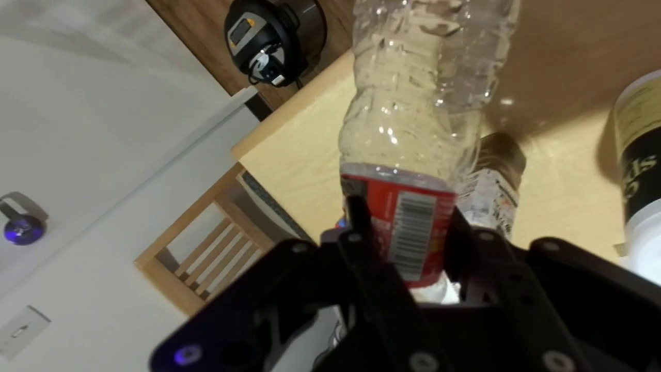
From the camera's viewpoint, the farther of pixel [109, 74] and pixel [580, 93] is pixel [109, 74].
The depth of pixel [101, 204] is 1.3 m.
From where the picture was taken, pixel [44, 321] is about 1.1 m away.
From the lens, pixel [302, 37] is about 1.2 m away.
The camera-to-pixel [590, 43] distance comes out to 0.4 m.
